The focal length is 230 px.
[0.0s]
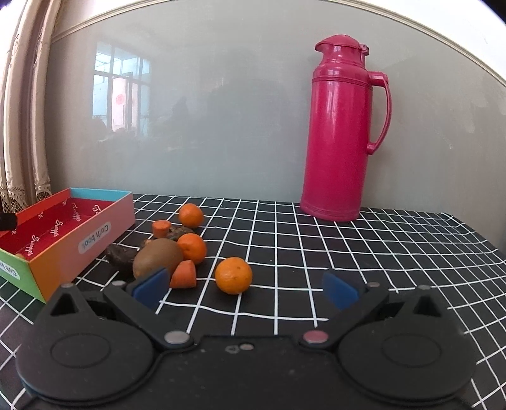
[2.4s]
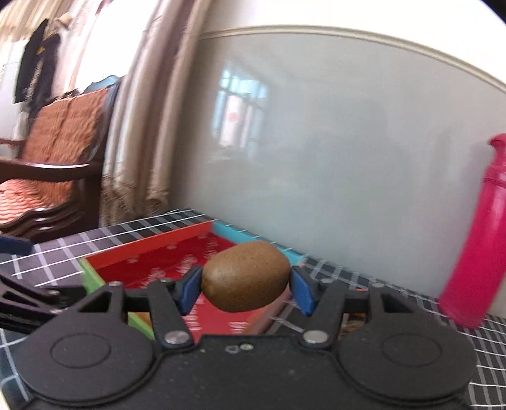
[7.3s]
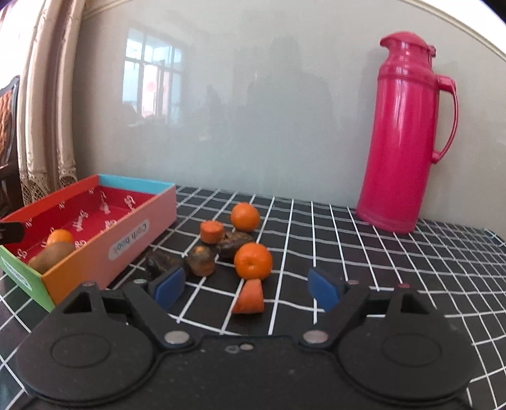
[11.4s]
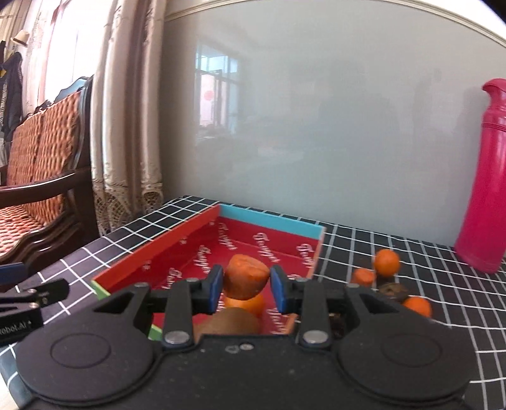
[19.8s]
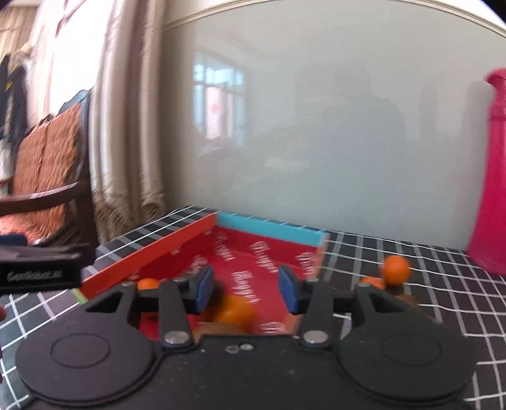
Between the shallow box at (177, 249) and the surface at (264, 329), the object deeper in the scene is the shallow box at (177, 249).
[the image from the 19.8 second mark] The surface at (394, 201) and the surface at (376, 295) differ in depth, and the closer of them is the surface at (376, 295).
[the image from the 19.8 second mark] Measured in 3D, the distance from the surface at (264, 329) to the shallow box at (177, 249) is 0.144 metres.
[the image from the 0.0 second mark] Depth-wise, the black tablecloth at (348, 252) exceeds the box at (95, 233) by 0.061 metres.
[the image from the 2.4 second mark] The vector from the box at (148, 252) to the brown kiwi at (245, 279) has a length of 0.221 metres.
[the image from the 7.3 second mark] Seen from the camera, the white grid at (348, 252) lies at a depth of 0.300 metres.
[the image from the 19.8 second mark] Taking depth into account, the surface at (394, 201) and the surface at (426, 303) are 0.245 metres apart.
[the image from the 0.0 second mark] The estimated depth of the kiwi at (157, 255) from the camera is 0.230 metres.
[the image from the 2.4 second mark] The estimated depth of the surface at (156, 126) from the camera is 0.596 metres.
